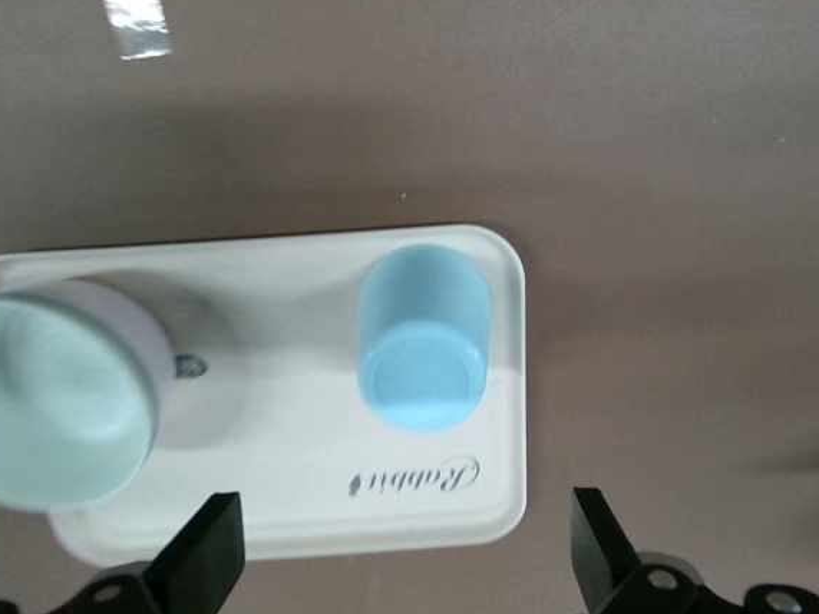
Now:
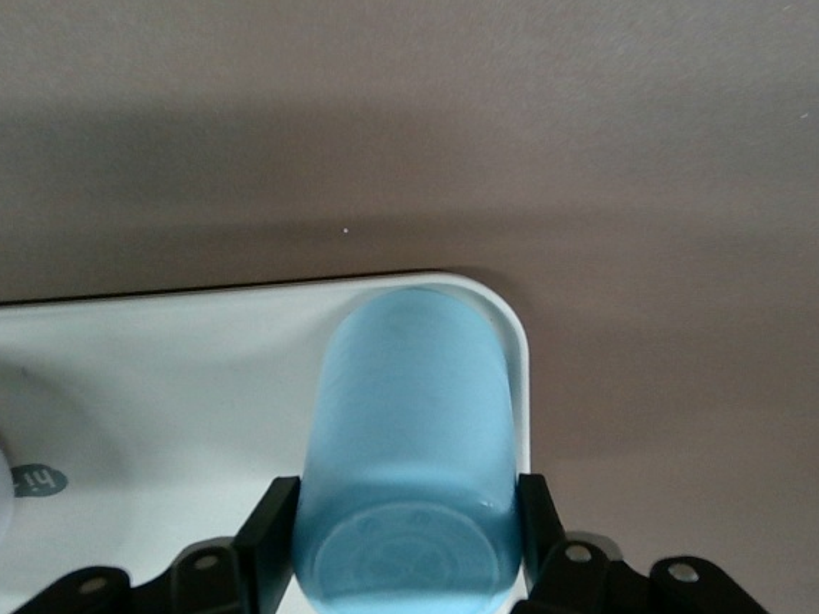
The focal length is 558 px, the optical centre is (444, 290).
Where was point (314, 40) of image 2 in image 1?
[376, 70]
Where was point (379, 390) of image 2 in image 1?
[421, 286]
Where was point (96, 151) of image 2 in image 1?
[236, 144]
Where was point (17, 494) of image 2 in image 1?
[177, 375]
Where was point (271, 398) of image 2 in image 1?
[344, 309]
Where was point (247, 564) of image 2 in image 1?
on the gripper
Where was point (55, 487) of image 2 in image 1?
[199, 371]
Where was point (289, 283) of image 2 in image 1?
[357, 230]
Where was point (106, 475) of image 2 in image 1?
[233, 364]
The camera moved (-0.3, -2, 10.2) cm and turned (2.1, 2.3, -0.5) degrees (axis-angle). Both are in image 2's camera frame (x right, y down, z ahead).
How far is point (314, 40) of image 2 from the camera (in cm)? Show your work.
Match in image 1: (376, 70)
Lens distortion: small
With the camera's turn undone = (376, 70) rotated by (-2.1, -2.3, 0.5) degrees = (356, 91)
Disparity in y = 91 - 40 = 51 px
Pixels from centre = 91 - 290 = -199 px
Depth = (focal length * move down - pixels from centre * move ahead) / disparity = (558 * (-2) - (-199) * 10.2) / 51 = (-1116 - (-2029.8)) / 51 = 913.8 / 51 = 17.9 cm
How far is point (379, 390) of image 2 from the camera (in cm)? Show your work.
Match in image 1: (421, 286)
Lens distortion: small
With the camera's turn undone = (421, 286) rotated by (-2.1, -2.3, 0.5) degrees = (398, 306)
Disparity in y = 306 - 390 = -84 px
Pixels from centre = 306 - 290 = 16 px
Depth = (focal length * move down - pixels from centre * move ahead) / disparity = (558 * (-2) - 16 * 10.2) / (-84) = (-1116 - 163.2) / (-84) = -1279.2 / (-84) = 15.2 cm
